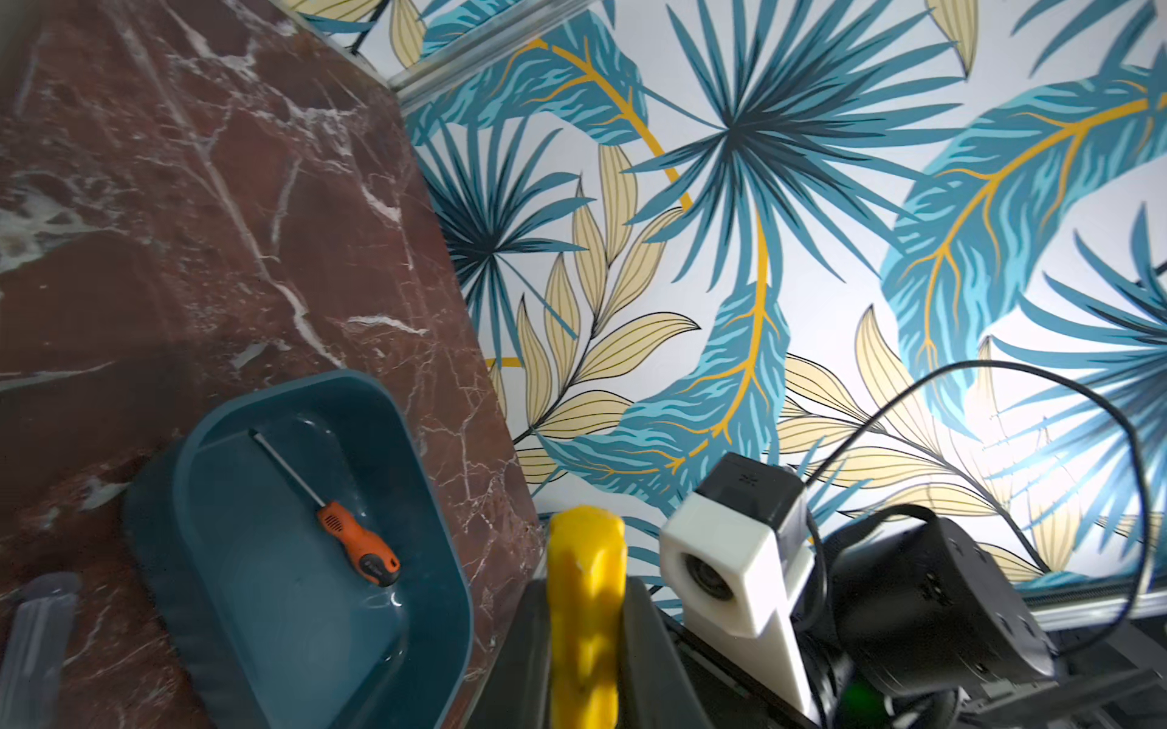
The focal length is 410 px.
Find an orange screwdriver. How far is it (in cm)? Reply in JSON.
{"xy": [371, 555], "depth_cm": 32.2}
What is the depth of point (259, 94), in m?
0.380
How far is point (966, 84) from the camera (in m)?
0.526
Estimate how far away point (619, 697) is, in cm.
7.8
